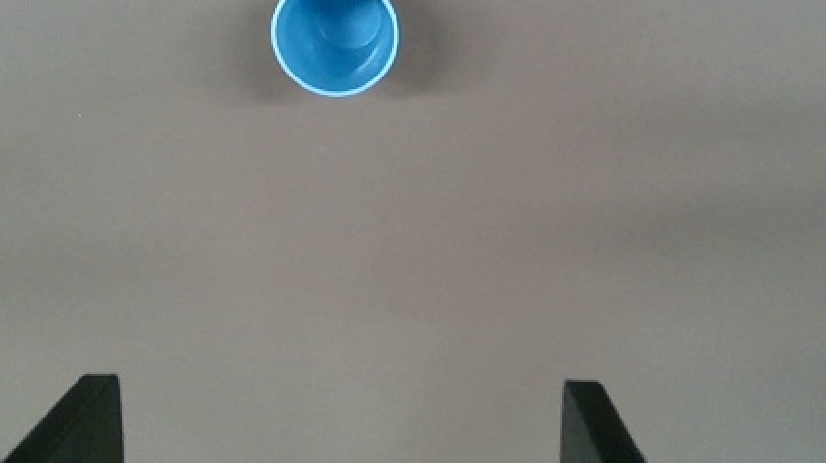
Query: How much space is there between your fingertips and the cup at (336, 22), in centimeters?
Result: Around 42.8 cm to the cup at (336, 22).
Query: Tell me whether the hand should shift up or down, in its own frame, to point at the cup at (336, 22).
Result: Shift up.
